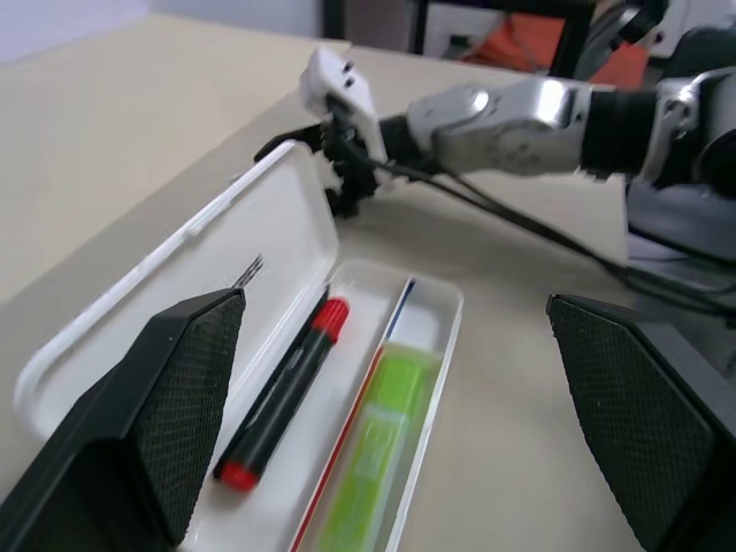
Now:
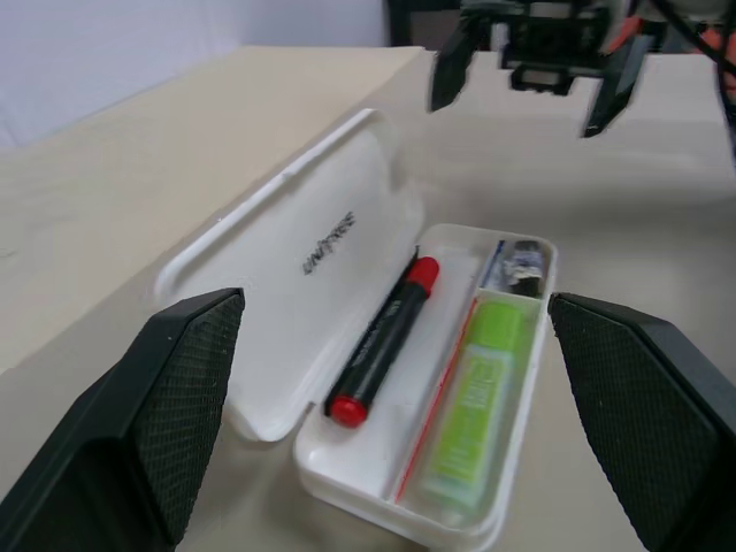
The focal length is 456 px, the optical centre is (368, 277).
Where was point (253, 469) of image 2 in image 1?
hidden
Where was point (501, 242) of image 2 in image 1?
[411, 283]
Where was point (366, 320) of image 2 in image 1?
[267, 369]
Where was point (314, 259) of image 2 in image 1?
hidden
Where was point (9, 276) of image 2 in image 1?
out of view
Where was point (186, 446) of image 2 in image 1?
on the gripper
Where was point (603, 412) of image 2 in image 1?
on the gripper
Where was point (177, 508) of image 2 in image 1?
on the gripper
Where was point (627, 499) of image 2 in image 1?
on the gripper
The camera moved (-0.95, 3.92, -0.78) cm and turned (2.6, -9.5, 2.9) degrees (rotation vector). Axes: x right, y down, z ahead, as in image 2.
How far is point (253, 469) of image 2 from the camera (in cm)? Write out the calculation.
In image 1: hidden, so can't triangulate
Estimated depth ≈ 21.3 cm
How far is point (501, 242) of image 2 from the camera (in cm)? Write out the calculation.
In image 1: (411, 283)
Lens distortion: small
With the camera's turn undone = (411, 283) rotated by (-2.6, 9.5, -2.9) degrees = (490, 300)
Shift in y = 300 - 242 = 58 px
Pixels from centre = 300 - 277 = 23 px
Depth = (focal length × move down - pixels from centre × move ahead) / shift = (456 × 3.92 - 23 × (-0.78)) / 58 = (1787.52 - (-17.94)) / 58 = 1805.46 / 58 = 31.1 cm
